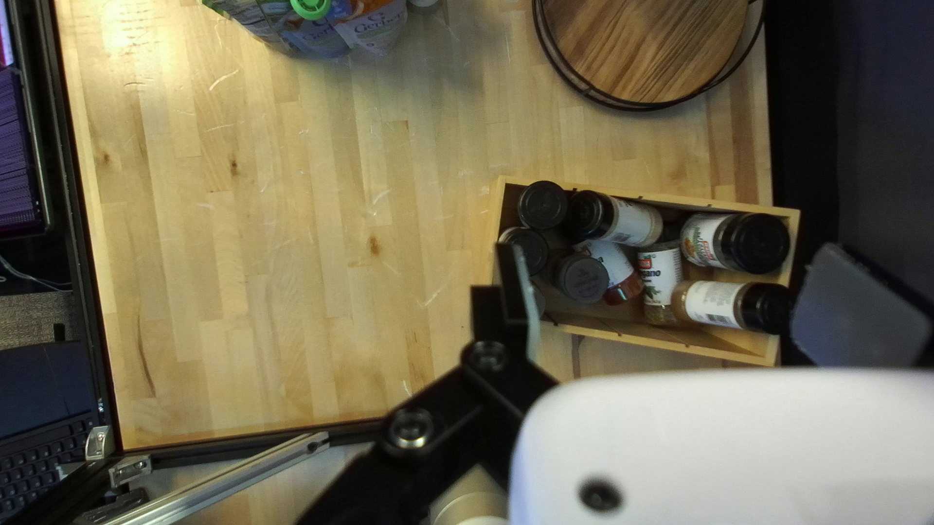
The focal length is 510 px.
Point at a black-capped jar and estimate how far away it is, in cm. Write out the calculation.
Pixel: (734, 241)
Edges: (681, 243), (790, 243)
Apparent size = 790 - 681 = 109 px
Real size ≈ 10.0 cm
Depth = focal length · real size / apparent size = 510 · 10.0 / 109 = 46.8 cm
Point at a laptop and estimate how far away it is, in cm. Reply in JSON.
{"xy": [50, 418], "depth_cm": 76.6}
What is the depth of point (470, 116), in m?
0.57
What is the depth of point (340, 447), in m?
0.58
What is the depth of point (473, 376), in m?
0.11
